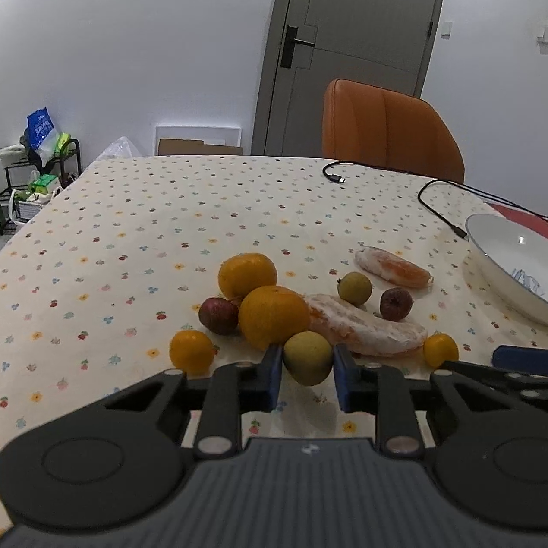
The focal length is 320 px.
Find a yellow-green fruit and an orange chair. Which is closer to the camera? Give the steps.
Yellow-green fruit: pixel (307, 360), depth ≈ 13.0 cm
Orange chair: pixel (388, 130), depth ≈ 68.5 cm
Compare the depths: 13.0 < 68.5
Closer to the camera: yellow-green fruit
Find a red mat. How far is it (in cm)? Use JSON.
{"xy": [542, 222], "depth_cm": 54.5}
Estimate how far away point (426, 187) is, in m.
0.503
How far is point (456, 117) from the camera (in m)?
1.251
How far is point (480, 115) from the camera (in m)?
1.093
